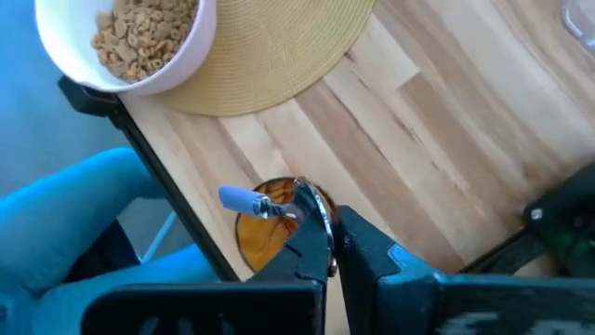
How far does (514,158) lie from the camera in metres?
0.33

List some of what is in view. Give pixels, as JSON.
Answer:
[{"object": "metal spoon", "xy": [248, 202]}]

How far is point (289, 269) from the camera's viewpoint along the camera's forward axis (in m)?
0.06

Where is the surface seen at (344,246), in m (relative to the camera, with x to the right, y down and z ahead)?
(0.011, 0.021, 0.082)

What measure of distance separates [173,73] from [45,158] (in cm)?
146.1

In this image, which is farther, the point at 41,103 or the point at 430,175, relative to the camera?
the point at 41,103

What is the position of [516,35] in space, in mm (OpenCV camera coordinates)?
(233, -145, 325)

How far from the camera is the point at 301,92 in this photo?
1.189ft

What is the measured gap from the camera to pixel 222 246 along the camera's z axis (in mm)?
376

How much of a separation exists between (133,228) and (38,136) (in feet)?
2.08

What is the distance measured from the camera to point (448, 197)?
33.6 centimetres

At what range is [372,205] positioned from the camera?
0.35 meters

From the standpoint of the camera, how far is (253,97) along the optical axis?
0.37 m

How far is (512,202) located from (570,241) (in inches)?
2.29

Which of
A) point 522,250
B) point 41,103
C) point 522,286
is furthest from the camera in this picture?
point 41,103

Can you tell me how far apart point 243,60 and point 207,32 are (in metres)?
0.07

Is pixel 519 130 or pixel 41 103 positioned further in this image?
pixel 41 103

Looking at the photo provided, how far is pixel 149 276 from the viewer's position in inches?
26.74
